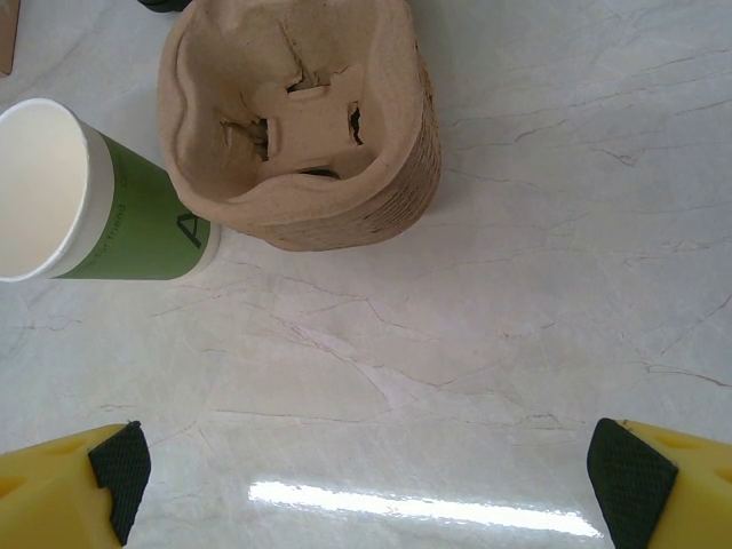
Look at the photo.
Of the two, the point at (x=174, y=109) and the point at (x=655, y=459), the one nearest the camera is the point at (x=655, y=459).
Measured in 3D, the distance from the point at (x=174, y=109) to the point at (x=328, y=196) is 0.079 m.
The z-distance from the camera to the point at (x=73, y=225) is 0.192 m.
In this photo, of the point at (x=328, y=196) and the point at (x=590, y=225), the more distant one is the point at (x=590, y=225).
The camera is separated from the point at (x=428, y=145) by 0.176 m.
